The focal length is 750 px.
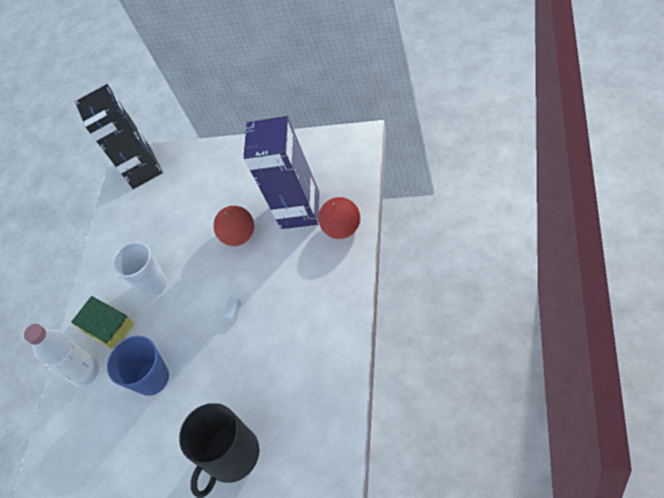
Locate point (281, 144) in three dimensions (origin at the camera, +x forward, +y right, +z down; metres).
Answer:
(1.149, -0.077, -0.160)

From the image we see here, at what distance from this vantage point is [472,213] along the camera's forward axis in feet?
6.829

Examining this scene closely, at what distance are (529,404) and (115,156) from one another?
108.7 cm

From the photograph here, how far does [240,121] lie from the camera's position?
1931mm

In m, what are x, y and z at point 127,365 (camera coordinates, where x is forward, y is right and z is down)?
(1.209, -0.332, 0.189)

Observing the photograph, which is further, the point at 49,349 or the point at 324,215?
the point at 324,215

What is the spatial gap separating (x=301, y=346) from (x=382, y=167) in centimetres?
37.0

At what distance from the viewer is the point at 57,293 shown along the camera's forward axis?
2.275 meters

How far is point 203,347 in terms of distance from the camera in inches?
48.64

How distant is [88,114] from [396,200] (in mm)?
1050

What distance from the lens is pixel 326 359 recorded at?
117.3 centimetres

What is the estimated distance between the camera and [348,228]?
1240 mm

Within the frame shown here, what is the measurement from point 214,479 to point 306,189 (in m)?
0.481

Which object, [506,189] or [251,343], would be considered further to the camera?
[506,189]

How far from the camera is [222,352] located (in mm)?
1222

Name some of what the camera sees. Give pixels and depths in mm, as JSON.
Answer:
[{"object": "box", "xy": [281, 172], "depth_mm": 1185}, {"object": "mug", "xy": [213, 442], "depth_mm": 1139}, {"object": "cup", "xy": [133, 261], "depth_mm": 1296}]

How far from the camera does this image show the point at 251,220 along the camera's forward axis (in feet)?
4.258

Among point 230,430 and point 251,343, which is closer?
point 230,430
